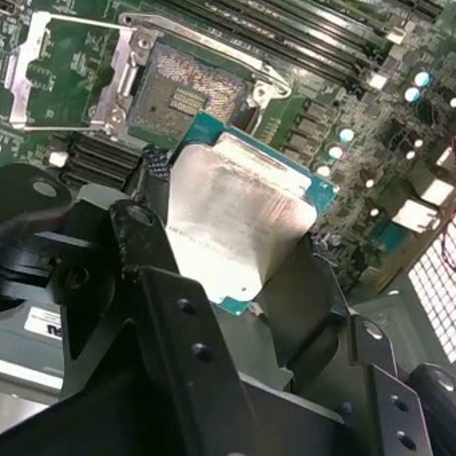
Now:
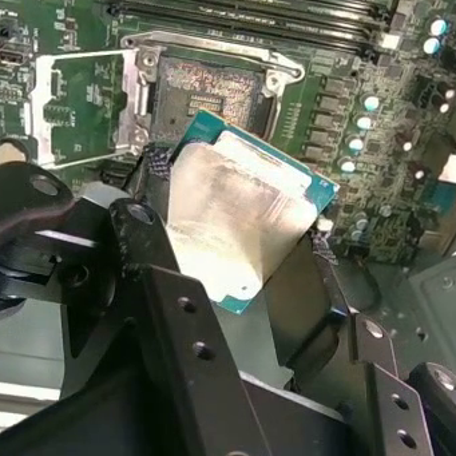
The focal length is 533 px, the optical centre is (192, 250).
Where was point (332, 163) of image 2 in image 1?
hidden
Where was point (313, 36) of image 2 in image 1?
[307, 59]
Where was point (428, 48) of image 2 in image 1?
[408, 96]
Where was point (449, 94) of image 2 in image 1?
[418, 143]
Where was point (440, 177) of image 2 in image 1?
[393, 218]
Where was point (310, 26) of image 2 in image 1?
[307, 48]
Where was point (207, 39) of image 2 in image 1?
[206, 36]
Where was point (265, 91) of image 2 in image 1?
[250, 100]
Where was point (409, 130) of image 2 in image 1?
[374, 168]
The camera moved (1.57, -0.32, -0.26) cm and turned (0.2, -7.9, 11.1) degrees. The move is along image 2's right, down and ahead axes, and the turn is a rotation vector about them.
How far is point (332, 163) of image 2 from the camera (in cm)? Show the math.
In image 1: hidden, so can't triangulate
Depth by eye ≈ 32.8 cm
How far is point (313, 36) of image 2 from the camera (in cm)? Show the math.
In image 1: (307, 59)
Lens distortion: small
With the camera's turn undone = (307, 59) rotated by (-0.2, 7.9, -11.1) degrees = (345, 28)
Disparity in x = 345 - 313 = 32 px
Pixels from centre = 345 - 192 = 153 px
Depth = (focal length * move right - pixels from centre * move ahead) / disparity = (533 * 1.57 - 153 * (-0.26)) / 32 = (836.81 - (-39.78)) / 32 = 876.59 / 32 = 27.4 cm
